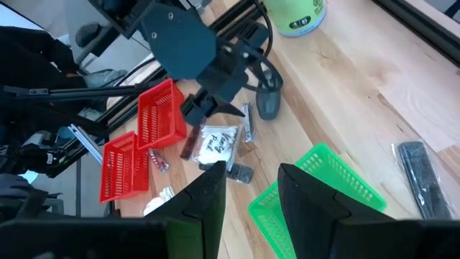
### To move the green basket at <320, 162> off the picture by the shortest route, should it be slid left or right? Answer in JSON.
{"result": "right"}

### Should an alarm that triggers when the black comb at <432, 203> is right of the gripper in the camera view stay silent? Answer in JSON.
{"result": "no"}

